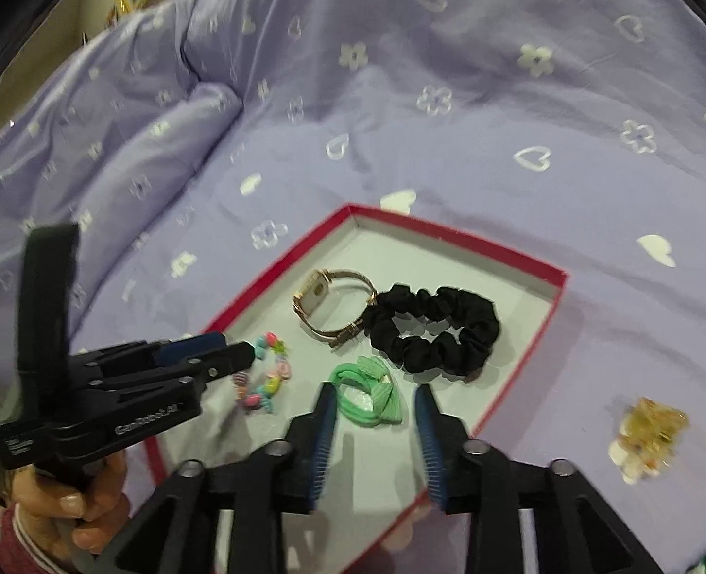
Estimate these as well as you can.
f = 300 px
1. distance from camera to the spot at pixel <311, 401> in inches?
7.3 inches
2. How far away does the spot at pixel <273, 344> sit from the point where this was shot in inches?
8.8 inches
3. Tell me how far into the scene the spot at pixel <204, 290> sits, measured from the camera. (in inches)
11.9 inches
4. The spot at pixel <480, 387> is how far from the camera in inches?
6.0 inches
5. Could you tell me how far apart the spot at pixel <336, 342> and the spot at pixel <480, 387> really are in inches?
4.0 inches
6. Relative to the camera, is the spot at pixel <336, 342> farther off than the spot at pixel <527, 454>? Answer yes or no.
yes
